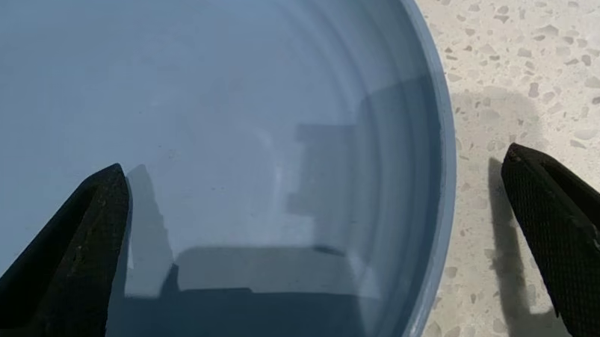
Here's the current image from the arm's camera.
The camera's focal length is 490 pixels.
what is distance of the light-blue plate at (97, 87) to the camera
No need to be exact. The light-blue plate at (97, 87) sits about 0.15 meters away.
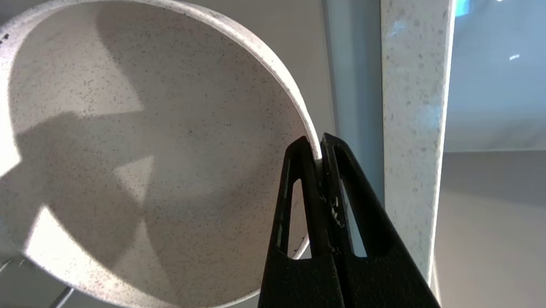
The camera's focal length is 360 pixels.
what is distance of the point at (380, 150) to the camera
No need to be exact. The point at (380, 150) sits about 0.27 meters away.
